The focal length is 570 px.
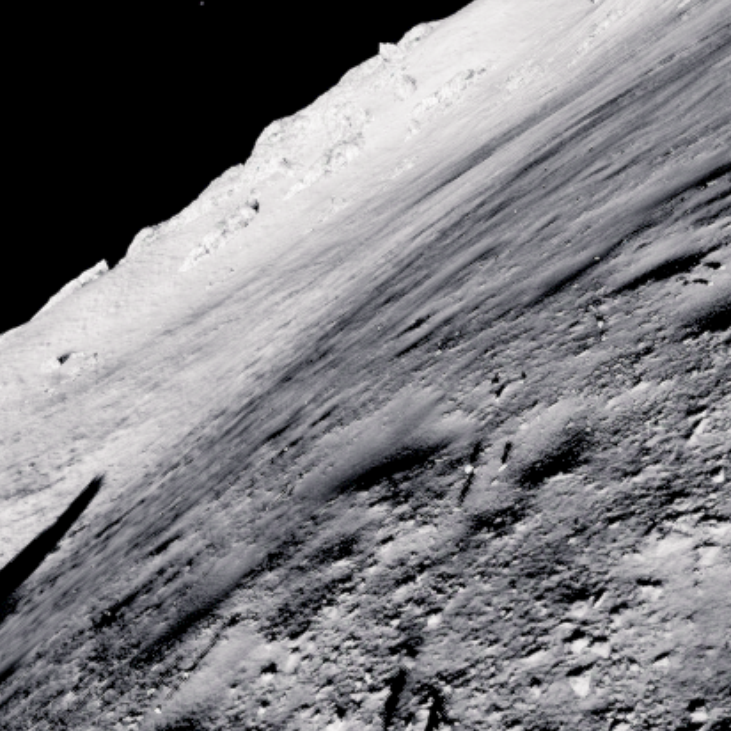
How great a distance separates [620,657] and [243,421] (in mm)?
11912

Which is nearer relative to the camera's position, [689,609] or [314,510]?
[689,609]

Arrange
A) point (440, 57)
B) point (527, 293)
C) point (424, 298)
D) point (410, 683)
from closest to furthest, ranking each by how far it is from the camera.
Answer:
1. point (410, 683)
2. point (527, 293)
3. point (424, 298)
4. point (440, 57)

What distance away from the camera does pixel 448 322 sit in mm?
6749

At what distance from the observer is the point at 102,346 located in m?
64.3

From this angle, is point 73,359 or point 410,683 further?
point 73,359

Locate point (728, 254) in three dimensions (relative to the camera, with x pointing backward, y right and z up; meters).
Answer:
(-3.56, 2.35, 0.72)

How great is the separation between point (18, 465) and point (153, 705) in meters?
46.9

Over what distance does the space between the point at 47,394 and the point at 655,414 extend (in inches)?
2625

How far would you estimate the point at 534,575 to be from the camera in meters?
2.21

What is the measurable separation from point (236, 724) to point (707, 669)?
2.01 metres

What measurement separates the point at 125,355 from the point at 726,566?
6266 cm

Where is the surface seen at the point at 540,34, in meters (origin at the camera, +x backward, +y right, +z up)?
(-57.79, 18.12, 34.17)

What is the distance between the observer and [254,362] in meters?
27.4

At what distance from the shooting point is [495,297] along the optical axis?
20.6ft

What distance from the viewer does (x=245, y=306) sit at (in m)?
44.6

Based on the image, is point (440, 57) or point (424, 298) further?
point (440, 57)

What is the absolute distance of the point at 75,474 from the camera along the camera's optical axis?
115ft

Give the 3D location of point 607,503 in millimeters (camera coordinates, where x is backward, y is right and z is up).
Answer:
(-2294, 1003, -565)

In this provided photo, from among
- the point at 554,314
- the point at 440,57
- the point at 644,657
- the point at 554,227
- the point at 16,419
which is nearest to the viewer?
the point at 644,657

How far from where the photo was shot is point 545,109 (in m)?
37.7

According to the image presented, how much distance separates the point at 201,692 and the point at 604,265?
4206mm

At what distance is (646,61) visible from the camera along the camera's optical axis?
2277 centimetres
